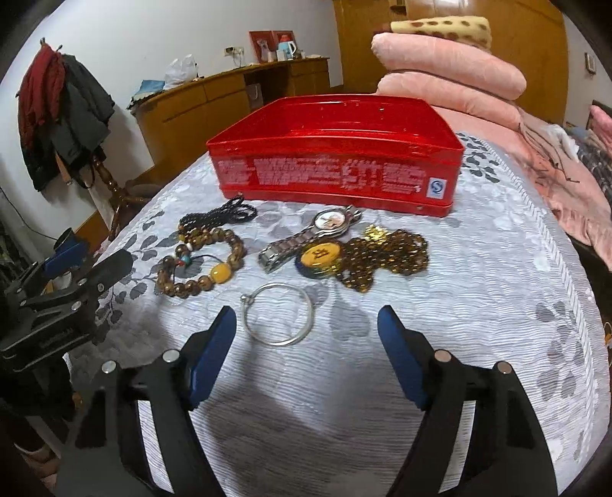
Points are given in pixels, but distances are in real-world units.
<question>How far apart, point to point, are the spot at pixel (428, 207) and the spot at pixel (197, 153)?</question>
<answer>As the crow flies, the spot at pixel (428, 207) to the spot at pixel (197, 153) is 1.653 meters.</answer>
<question>Where along the depth axis is the red box at pixel (337, 164), counting from the camera?</question>
<answer>The red box at pixel (337, 164) lies at roughly 0.185 meters from the camera.</answer>
<question>Tell me the distance from the viewpoint to the yellow pendant at pixel (319, 257).</question>
<answer>Seen from the camera, the yellow pendant at pixel (319, 257) lies at a depth of 0.164 meters.</answer>
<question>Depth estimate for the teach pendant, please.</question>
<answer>I can't tell, because I don't see any teach pendant.</answer>
<question>how far away is the steel watch from the camera in this shot</question>
<answer>From the lens, the steel watch is about 0.182 meters away.</answer>
